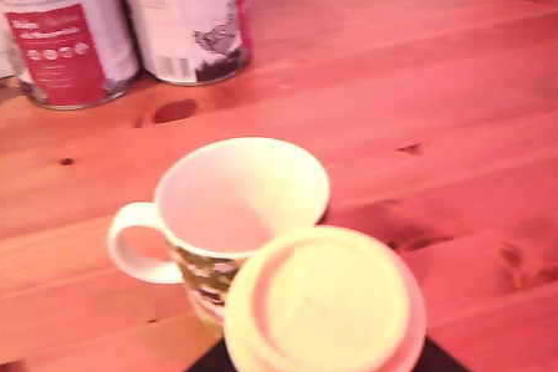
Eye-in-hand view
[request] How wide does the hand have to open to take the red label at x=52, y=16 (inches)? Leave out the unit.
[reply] 2.1
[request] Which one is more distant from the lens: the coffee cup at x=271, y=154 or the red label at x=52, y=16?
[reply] red label
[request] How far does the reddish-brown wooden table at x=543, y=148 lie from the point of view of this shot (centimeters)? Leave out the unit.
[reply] 39.9
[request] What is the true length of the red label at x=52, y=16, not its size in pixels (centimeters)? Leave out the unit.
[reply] 7.7
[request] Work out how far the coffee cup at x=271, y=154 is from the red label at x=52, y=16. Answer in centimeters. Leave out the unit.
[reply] 24.8
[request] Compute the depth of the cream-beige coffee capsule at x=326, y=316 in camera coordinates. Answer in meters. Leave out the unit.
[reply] 0.094
